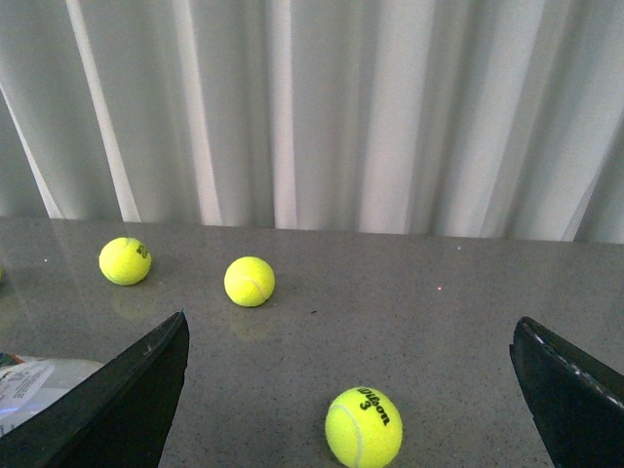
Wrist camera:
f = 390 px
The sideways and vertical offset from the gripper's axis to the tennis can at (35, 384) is 9.5 inches left and 7.9 inches down.
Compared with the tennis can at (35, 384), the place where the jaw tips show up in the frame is higher.
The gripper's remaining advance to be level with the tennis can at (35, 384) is 5.6 inches.
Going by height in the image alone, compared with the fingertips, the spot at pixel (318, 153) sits higher.
